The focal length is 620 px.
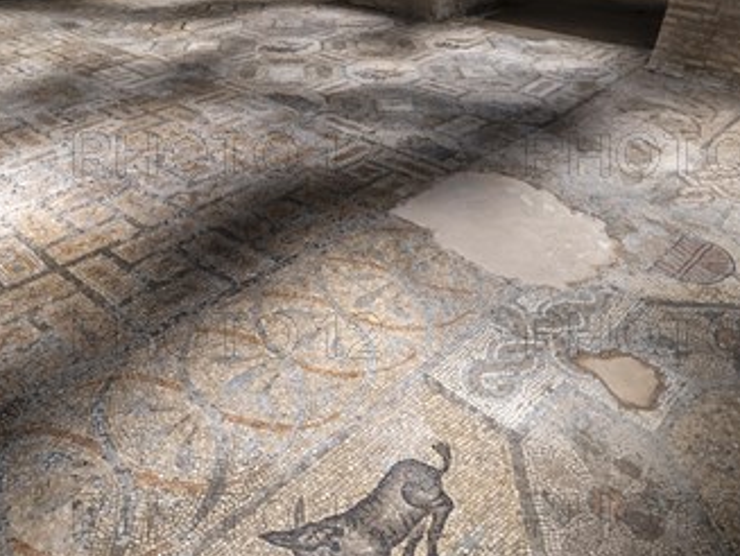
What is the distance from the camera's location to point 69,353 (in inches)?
99.2

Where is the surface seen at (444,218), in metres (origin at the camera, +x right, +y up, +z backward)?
(0.40, 0.34, -3.58)

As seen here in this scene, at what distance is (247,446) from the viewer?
219cm

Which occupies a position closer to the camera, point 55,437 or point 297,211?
point 55,437

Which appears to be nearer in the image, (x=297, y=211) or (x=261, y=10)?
(x=297, y=211)

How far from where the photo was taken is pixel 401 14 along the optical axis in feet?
24.3

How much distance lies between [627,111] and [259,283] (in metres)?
3.51

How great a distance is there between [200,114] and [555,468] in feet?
12.3

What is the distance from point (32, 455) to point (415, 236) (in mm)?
2124

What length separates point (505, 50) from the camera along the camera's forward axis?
6.35 meters

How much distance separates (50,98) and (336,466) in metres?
4.37

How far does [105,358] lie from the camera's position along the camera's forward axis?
2.51 metres

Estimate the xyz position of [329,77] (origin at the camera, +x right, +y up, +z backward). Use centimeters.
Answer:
(-39, 180, -554)

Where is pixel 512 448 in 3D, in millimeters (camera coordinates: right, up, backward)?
(491, -604, -2288)

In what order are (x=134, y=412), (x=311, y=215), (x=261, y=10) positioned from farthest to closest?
1. (x=261, y=10)
2. (x=311, y=215)
3. (x=134, y=412)

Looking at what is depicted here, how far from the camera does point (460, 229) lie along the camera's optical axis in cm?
348

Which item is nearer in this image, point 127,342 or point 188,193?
point 127,342

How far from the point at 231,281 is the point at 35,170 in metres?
1.91

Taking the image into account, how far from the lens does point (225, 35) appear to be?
670 centimetres

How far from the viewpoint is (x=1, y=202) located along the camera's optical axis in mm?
3522

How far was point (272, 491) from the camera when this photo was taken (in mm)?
2052

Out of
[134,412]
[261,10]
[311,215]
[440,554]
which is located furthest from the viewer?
[261,10]

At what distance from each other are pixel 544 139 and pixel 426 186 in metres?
1.18
